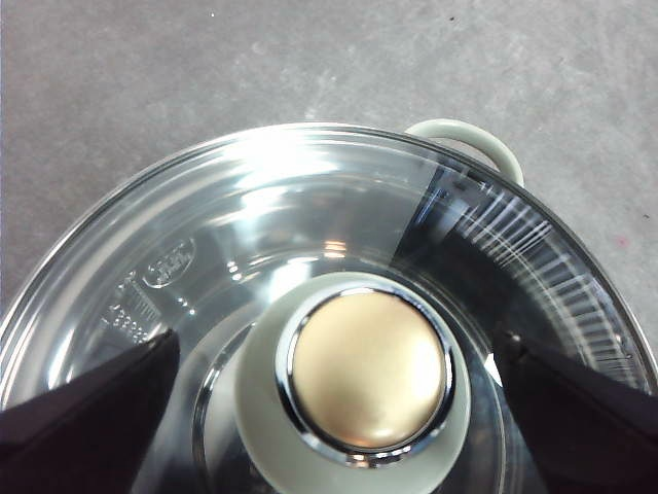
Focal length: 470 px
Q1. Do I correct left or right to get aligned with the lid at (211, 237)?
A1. Left

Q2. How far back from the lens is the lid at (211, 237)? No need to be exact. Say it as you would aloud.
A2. Twenty centimetres

